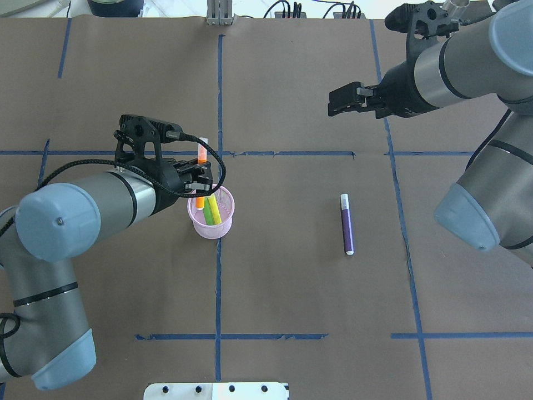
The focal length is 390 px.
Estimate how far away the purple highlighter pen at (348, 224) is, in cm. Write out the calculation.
Physical span: about 13.6 cm
Endpoints: (345, 193), (350, 255)
Apparent span = sqrt((350 - 345)^2 + (255 - 193)^2) = 62 px
Depth = focal length * physical span / apparent span = 390 * 13.6 / 62 = 85.5 cm
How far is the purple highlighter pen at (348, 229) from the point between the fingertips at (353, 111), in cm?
27.7
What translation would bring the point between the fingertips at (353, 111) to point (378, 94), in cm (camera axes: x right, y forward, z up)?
-0.4, -11.7, -0.3
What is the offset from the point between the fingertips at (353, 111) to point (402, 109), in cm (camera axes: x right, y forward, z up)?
2.0, -13.6, -2.8
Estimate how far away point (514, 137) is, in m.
0.416
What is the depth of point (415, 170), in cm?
89.1
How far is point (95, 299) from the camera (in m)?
0.781
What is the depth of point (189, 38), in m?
1.019
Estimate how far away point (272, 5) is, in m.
1.152
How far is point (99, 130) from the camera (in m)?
0.922
